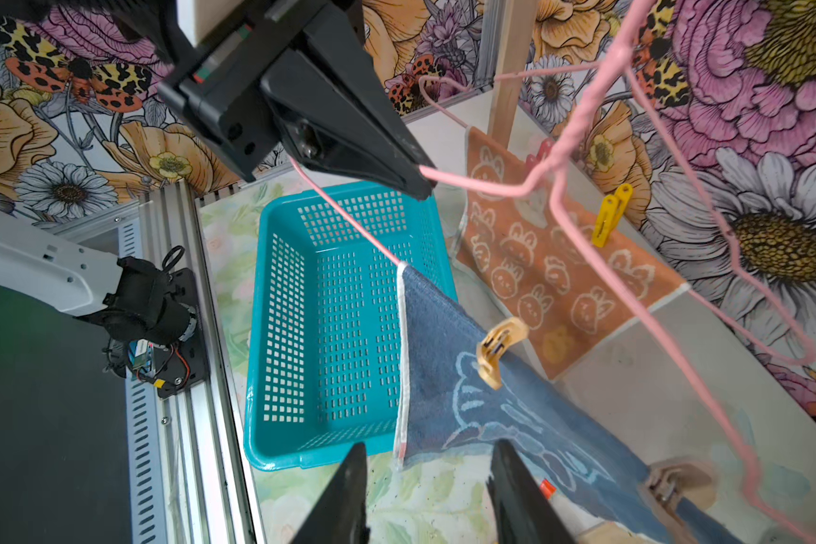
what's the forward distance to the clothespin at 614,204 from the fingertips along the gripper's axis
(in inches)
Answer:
around 7.8 inches
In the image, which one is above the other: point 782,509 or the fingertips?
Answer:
the fingertips
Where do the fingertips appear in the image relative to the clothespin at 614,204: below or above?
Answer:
below
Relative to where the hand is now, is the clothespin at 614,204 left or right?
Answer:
right
